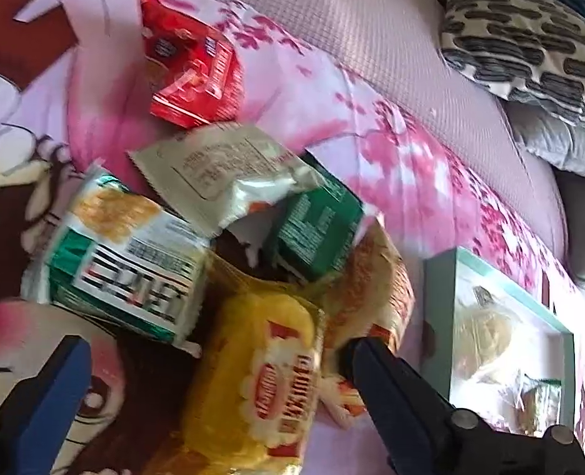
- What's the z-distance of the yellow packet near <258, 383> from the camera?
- 12.8 centimeters
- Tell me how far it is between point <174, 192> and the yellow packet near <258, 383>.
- 9.2 centimeters
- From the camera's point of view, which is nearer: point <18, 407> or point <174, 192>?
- point <18, 407>
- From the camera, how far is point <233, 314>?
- 14.4 centimeters
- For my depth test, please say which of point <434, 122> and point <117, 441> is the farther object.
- point <434, 122>
